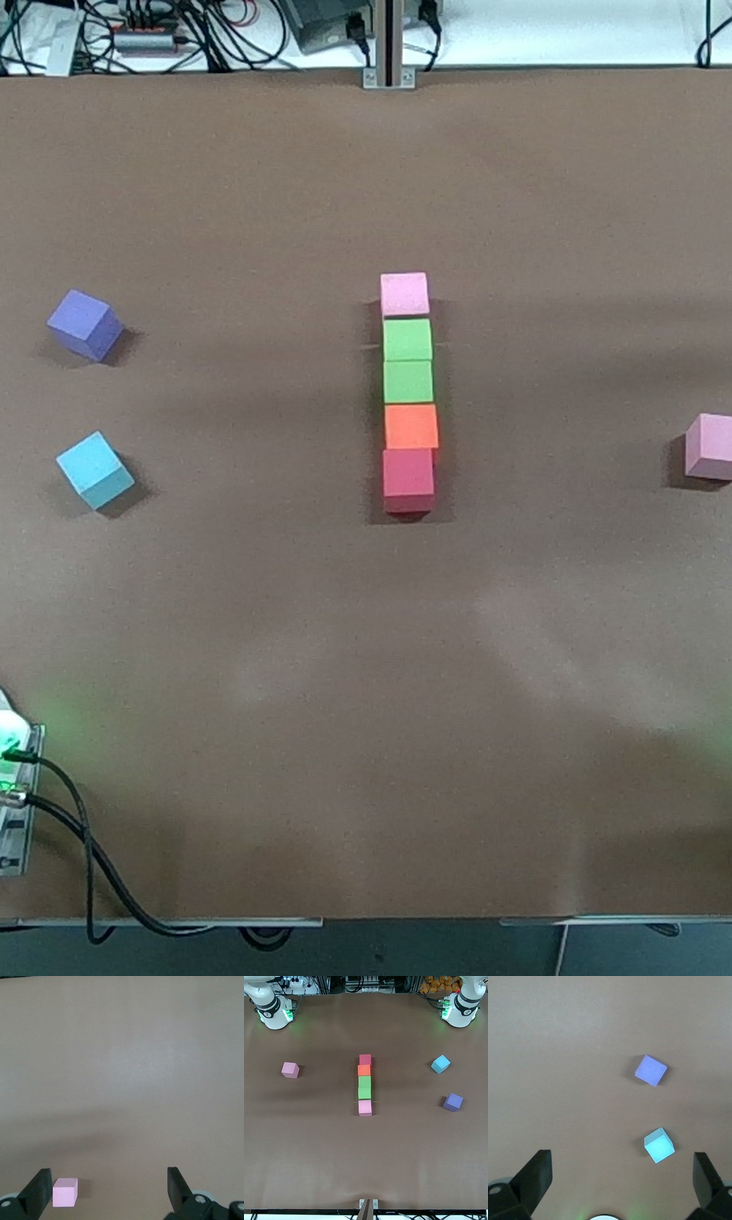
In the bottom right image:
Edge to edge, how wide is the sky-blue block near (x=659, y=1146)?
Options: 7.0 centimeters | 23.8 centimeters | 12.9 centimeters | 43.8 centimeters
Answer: 7.0 centimeters
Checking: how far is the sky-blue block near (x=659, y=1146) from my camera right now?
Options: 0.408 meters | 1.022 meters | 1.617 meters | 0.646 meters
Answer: 0.646 meters
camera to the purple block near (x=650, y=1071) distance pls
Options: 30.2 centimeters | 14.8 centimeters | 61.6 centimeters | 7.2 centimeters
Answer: 61.6 centimeters
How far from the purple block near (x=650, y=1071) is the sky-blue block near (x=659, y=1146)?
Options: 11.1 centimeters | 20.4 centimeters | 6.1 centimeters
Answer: 20.4 centimeters
